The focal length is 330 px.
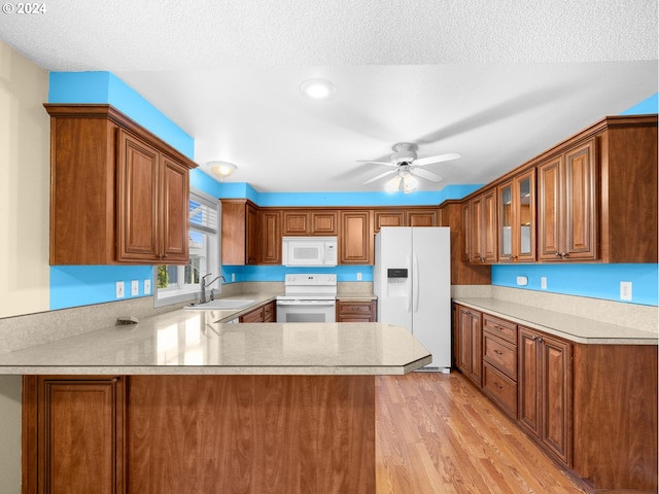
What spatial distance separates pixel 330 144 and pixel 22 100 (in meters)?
2.03

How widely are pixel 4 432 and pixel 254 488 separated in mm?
1098

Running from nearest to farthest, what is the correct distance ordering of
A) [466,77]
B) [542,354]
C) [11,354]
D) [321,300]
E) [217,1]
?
1. [217,1]
2. [11,354]
3. [466,77]
4. [542,354]
5. [321,300]

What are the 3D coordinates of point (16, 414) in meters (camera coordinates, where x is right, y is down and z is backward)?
(-1.38, 0.74, -1.46)

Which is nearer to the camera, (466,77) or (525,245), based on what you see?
(466,77)

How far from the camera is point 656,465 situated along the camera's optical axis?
1918mm

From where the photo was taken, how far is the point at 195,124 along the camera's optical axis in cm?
255

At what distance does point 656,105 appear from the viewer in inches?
82.9

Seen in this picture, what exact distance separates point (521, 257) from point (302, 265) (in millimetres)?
2724

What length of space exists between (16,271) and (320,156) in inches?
96.9

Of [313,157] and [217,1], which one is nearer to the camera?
[217,1]

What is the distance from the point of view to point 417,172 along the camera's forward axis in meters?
3.07

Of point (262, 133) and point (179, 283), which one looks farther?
point (179, 283)

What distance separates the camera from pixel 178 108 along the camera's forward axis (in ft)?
7.54

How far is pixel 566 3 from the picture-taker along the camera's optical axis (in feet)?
4.08

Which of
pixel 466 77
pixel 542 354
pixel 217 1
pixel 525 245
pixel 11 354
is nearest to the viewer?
pixel 217 1

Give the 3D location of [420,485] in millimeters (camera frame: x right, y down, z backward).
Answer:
(553, 1446, -1998)

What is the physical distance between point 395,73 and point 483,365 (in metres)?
2.92

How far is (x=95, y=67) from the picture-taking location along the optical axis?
1.73 m

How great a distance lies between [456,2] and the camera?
124cm

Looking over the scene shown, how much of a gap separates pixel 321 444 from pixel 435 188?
4.07 meters

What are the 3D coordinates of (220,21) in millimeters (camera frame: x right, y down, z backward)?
(-437, -909, -1324)

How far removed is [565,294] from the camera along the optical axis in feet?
9.55
